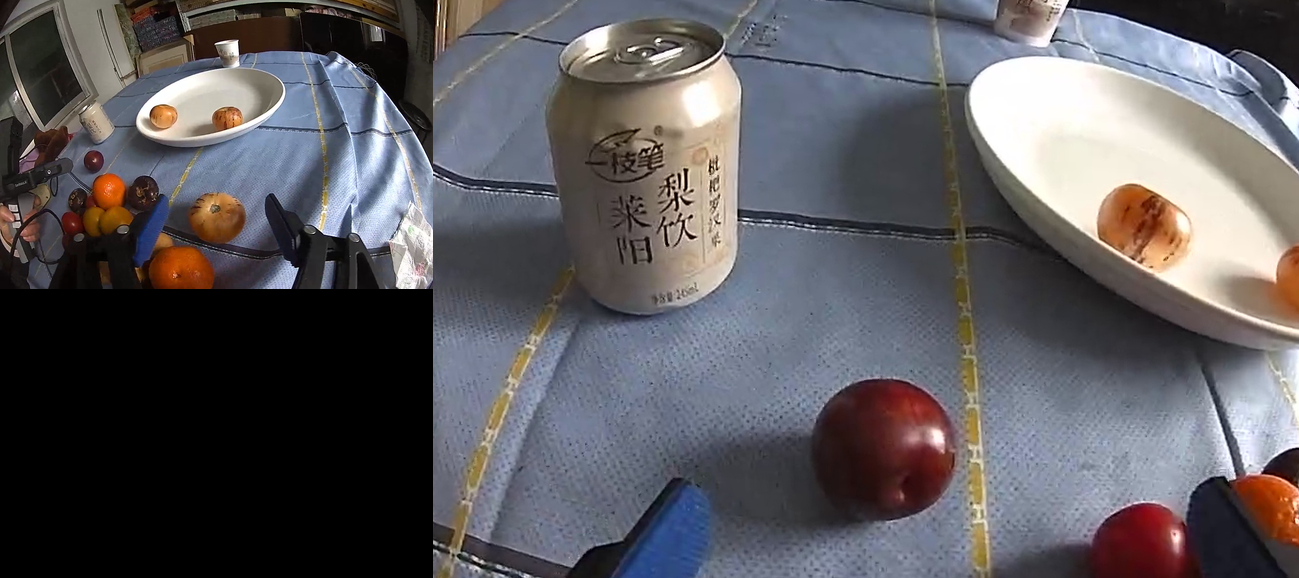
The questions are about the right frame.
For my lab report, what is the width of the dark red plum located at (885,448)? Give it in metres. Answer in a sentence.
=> The dark red plum located at (885,448) is roughly 0.039 metres across.
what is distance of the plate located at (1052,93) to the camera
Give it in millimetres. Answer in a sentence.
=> The estimated depth of the plate located at (1052,93) from the camera is 359 millimetres.
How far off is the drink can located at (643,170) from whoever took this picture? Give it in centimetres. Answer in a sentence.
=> Measured from the camera, the drink can located at (643,170) is 14.7 centimetres away.
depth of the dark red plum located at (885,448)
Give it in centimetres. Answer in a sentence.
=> From the lens, the dark red plum located at (885,448) is about 14.5 centimetres away.
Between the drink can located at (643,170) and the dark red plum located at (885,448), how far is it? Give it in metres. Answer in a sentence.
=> The straight-line distance between the dark red plum located at (885,448) and the drink can located at (643,170) is 0.103 metres.
